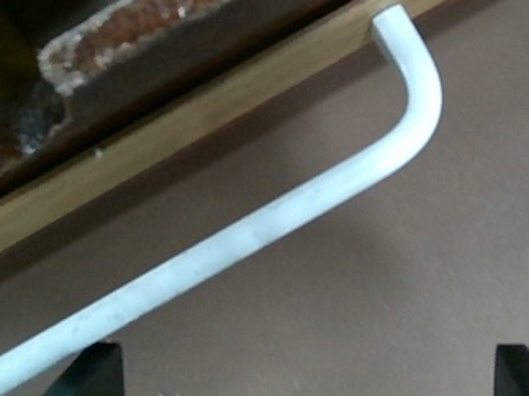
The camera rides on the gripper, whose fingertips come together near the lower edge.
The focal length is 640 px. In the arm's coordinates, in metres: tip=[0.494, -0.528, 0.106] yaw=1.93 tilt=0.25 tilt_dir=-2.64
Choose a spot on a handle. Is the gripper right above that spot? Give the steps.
Handle: at (402, 45)
Spot straight below the gripper: (335, 321)
Offset right in the image ≈ 0.025 m
Offset up in the image ≈ 0.079 m
Image right, in the arm's axes = (cos(yaw), sin(yaw)) = (cos(1.93), sin(1.93)) = (-0.352, 0.936)
Image up, in the arm's axes = (-sin(yaw), cos(yaw)) = (-0.936, -0.352)
Move = offset right × image right + offset up × image up = 0.025 × (-0.352, 0.936) + 0.079 × (-0.936, -0.352) = (-0.083, -0.004) m
Target = tip + move = (0.494, -0.528) + (-0.083, -0.004) = (0.411, -0.532) m
Distance to move = √((-0.083)² + (-0.004)²) = 0.083 m
Lined up (within 0.02 m)? 0.083 ≥ 0.02, so no
